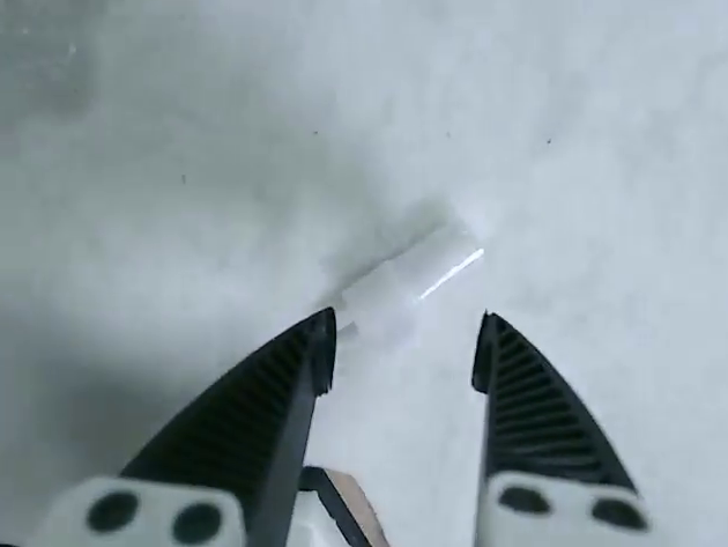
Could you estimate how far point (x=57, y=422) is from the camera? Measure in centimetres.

18.6 centimetres

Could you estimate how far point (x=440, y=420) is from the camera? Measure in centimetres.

18.4 centimetres

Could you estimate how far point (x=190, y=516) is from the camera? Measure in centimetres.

7.3 centimetres

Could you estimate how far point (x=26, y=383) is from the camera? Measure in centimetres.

18.1 centimetres

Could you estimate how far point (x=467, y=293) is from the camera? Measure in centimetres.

16.7 centimetres

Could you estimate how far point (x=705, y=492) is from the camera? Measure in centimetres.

19.4 centimetres

